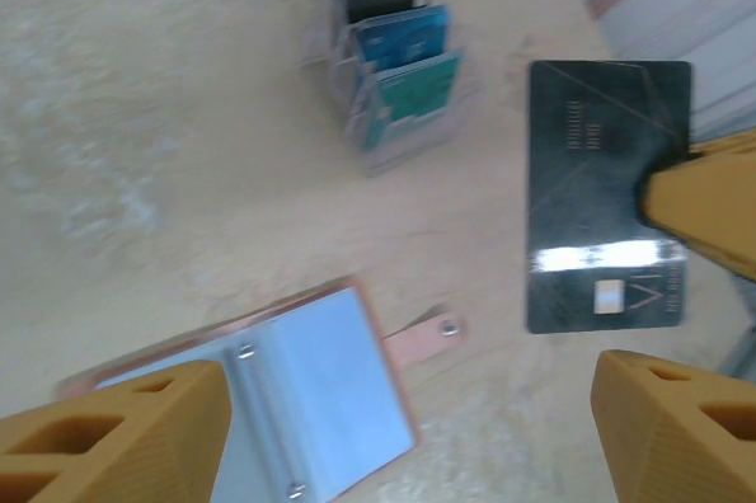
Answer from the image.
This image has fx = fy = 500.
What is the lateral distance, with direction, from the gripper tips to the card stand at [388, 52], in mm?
12 mm to the left
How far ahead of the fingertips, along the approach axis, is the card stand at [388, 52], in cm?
Approx. 27.0 cm
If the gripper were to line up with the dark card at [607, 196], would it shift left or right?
Right
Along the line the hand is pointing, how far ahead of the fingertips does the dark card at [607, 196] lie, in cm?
Approx. 7.0 cm
